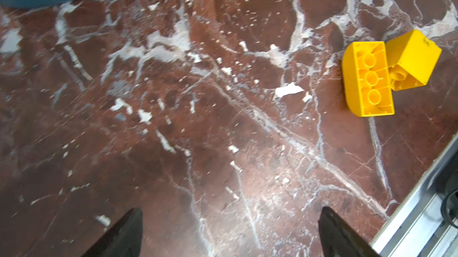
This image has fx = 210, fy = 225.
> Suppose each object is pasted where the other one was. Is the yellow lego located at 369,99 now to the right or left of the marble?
left
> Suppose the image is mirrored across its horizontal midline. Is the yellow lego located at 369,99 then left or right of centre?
right
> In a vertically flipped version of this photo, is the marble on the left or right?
left
